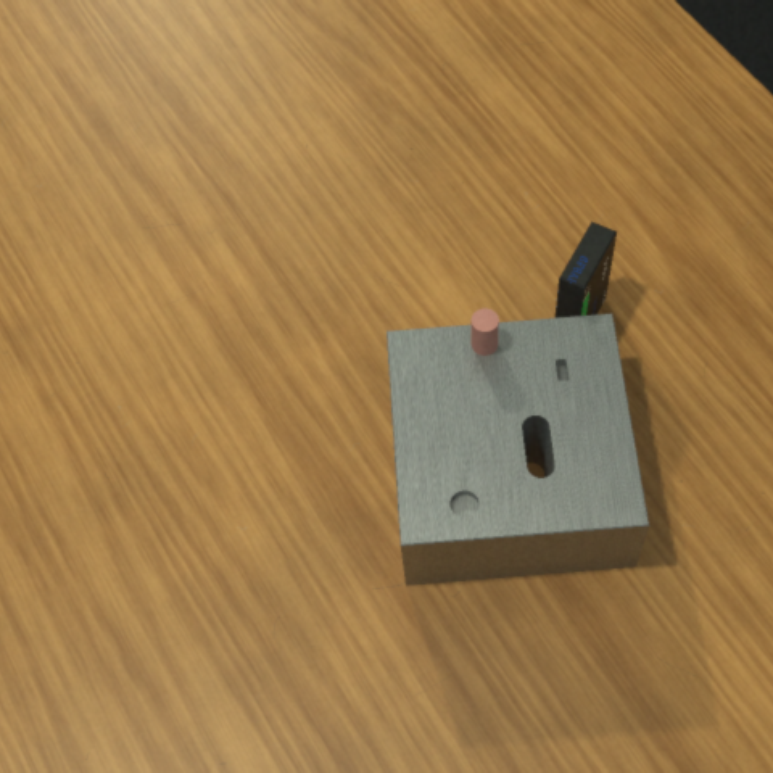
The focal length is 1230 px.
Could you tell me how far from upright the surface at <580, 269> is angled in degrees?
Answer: 90
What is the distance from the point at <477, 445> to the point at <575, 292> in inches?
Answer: 3.3
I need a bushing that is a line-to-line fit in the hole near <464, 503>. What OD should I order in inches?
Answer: 0.5
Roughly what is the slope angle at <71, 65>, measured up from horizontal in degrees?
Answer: 0
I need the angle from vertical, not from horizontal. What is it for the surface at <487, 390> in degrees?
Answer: 90
